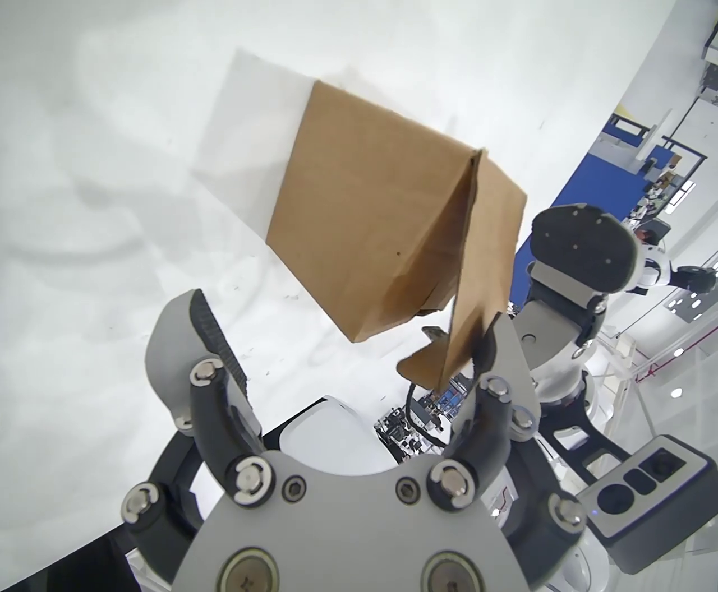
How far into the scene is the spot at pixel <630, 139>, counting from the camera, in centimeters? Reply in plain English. Relative to the camera, the spot at pixel <630, 139> sits at a depth of 188.4 centimeters.
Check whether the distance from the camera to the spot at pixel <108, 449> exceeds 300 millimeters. no
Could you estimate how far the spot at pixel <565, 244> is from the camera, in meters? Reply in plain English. Relative to the camera, the spot at pixel <565, 244> sits at a depth of 0.158 meters.
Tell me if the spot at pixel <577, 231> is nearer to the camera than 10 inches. yes
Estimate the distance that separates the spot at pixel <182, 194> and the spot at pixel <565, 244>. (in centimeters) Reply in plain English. The segment joining the spot at pixel <182, 194> and the spot at pixel <565, 244> has a length of 20.7 centimeters.
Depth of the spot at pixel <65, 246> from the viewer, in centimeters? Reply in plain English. The distance from the camera to the spot at pixel <65, 246> is 9.1 centimeters.
